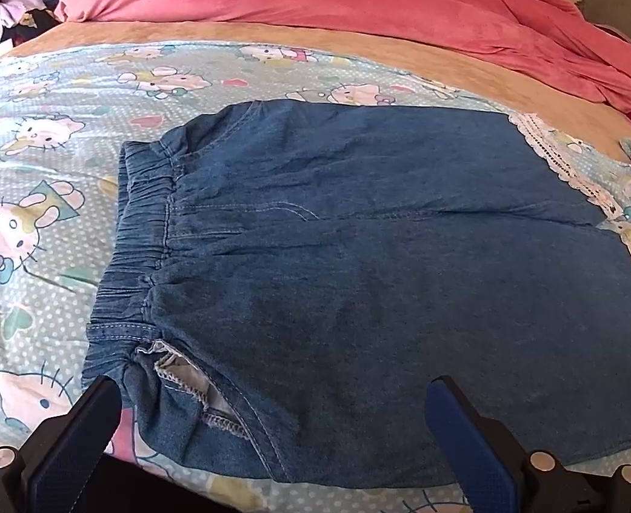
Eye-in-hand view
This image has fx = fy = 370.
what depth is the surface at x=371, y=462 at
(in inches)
6.1 in
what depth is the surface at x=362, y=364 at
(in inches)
7.2 in
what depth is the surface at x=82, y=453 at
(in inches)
2.8 in
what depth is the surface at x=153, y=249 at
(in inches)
8.2 in
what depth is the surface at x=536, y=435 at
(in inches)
6.6 in
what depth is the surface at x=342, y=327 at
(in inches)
7.7 in
